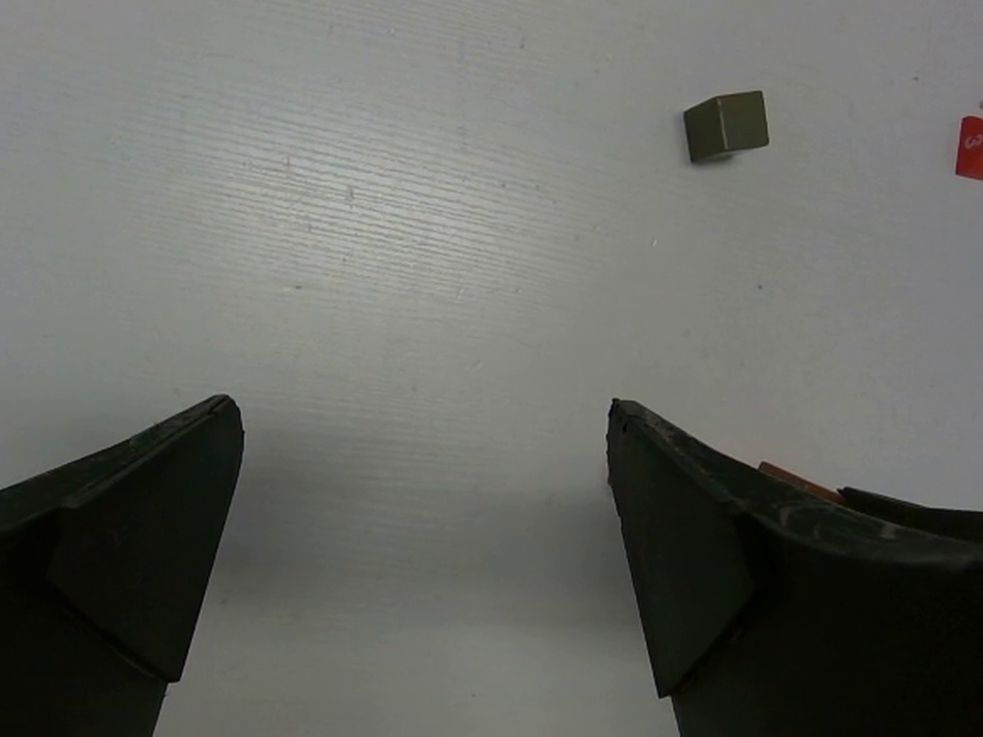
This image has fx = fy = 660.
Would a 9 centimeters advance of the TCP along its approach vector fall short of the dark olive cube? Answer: yep
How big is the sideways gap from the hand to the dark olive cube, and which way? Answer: 15.1 centimeters right
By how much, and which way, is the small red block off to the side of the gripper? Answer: 33.1 centimeters right
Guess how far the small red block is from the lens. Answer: 40.4 centimeters
